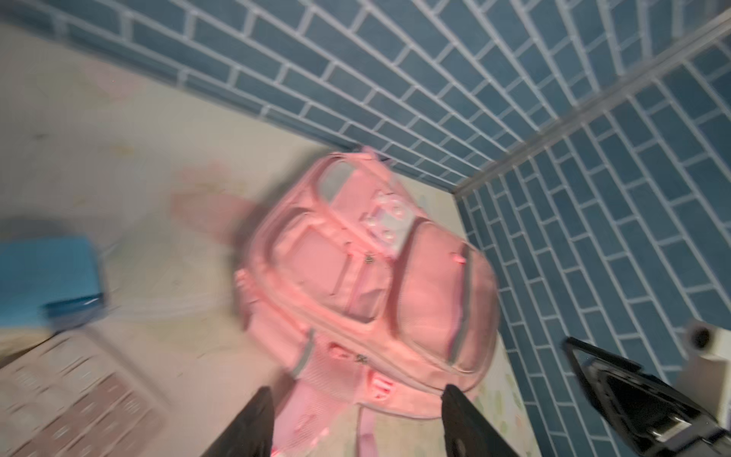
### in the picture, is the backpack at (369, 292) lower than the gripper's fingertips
No

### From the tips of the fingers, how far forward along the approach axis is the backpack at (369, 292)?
Roughly 0.226 m

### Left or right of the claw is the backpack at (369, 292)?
Right

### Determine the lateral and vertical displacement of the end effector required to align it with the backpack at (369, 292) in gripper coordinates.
0.017 m to the right; 0.128 m down

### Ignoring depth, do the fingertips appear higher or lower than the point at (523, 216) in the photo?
Lower

